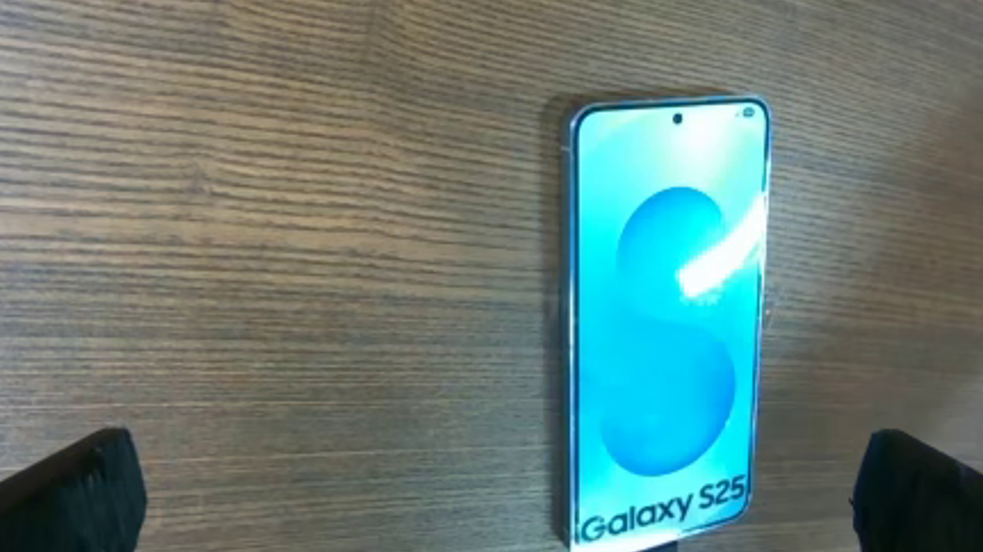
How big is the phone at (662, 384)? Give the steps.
True size ≈ 14.3 cm
Opposite edges: (659, 543), (669, 101)
Size in pixels = sqrt((669 - 659)^2 + (543 - 101)^2) = 442 px
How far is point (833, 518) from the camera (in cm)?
29.0
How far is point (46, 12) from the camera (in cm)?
15.7
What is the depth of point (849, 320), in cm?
27.4
